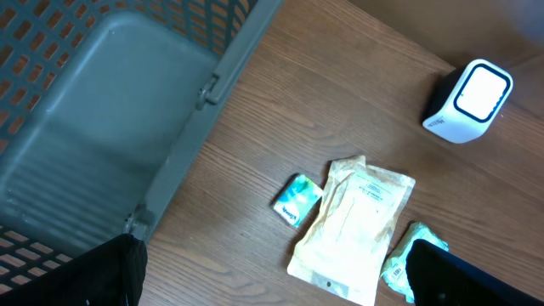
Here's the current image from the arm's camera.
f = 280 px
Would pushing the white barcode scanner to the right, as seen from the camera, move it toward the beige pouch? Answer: no
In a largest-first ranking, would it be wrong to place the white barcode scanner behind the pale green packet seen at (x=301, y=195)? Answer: yes
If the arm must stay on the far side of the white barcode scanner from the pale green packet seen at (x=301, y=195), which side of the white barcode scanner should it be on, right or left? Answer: right
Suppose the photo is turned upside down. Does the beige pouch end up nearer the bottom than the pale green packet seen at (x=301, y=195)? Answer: no
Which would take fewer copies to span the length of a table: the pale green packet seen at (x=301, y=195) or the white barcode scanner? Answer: the white barcode scanner
